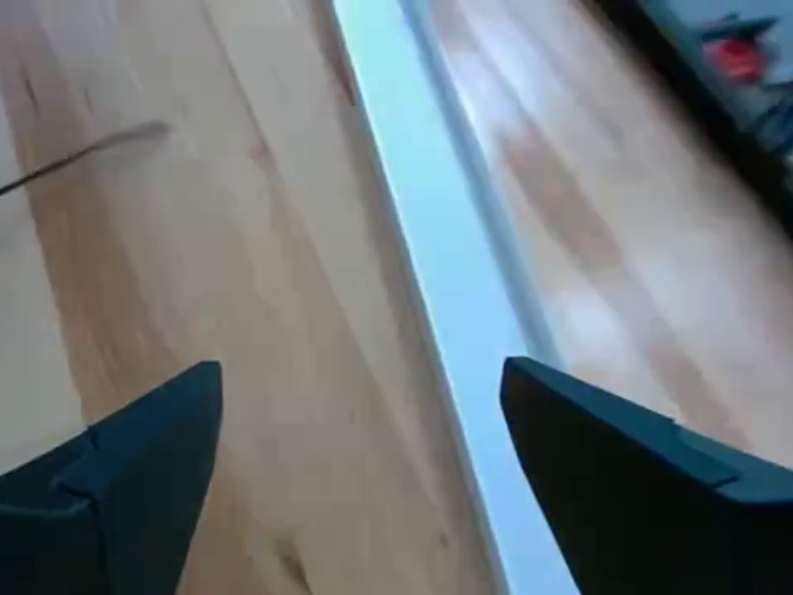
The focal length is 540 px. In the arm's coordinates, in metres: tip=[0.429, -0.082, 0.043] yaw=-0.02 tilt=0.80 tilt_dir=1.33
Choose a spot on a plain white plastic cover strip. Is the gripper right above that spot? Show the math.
Plain white plastic cover strip: at (470, 275)
Spot straight below the gripper: (314, 445)
Error right in the picture ≈ 0.064 m
Error up in the picture ≈ 0.069 m
Picture right, in the arm's axes = (cos(yaw), sin(yaw)) = (cos(-0.02), sin(-0.02)) = (1.000, -0.020)
Picture up, in the arm's axes = (-sin(yaw), cos(yaw)) = (0.020, 1.000)
Move = error right · picture right + error up · picture up = 0.064 · (1.000, -0.020) + 0.069 · (0.020, 1.000) = (0.065, 0.068) m
New position = tip + move = (0.429, -0.082) + (0.065, 0.068) = (0.494, -0.014) m
Length of the move = √(0.065² + 0.068²) = 0.094 m
Lined up (within 0.02 m)? 0.094 ≥ 0.02, so no
